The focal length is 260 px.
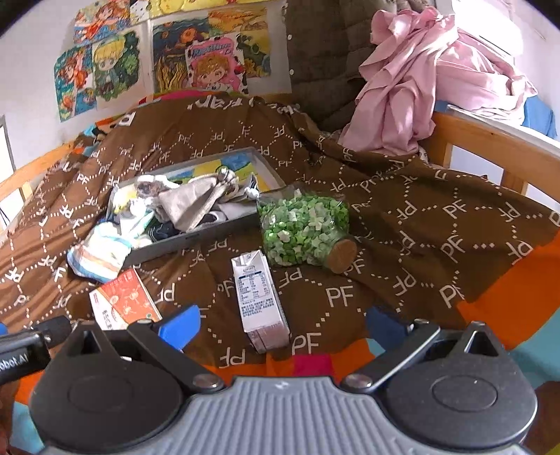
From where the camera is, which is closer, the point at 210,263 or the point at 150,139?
the point at 210,263

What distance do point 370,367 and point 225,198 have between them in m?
0.405

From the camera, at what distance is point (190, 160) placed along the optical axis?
558mm

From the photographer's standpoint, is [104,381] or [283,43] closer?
[104,381]

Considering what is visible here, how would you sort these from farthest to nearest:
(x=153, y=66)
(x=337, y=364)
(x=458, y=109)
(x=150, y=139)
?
1. (x=153, y=66)
2. (x=150, y=139)
3. (x=458, y=109)
4. (x=337, y=364)

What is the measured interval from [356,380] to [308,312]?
0.725ft

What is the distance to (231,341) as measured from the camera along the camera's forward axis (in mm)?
268

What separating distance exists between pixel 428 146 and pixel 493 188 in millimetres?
238

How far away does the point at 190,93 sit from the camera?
2.284ft

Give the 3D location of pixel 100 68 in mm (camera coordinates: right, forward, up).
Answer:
(-839, 762, 804)

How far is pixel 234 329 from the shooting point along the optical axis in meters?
0.277

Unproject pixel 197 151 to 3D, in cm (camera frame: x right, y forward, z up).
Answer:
(-21.5, 60.0, 23.1)

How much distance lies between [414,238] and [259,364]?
22.7 centimetres

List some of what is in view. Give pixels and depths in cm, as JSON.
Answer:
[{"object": "grey tray", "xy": [186, 242], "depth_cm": 39.1}, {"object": "milk carton", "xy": [257, 298], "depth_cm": 26.2}, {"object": "beige cloth", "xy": [186, 205], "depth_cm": 42.0}, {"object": "pink garment", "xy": [420, 77], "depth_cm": 37.3}]

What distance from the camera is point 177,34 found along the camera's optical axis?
0.780 metres

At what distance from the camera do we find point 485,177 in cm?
32.3

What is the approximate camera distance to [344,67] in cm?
62.2

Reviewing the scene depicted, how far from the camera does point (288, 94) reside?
3.227ft
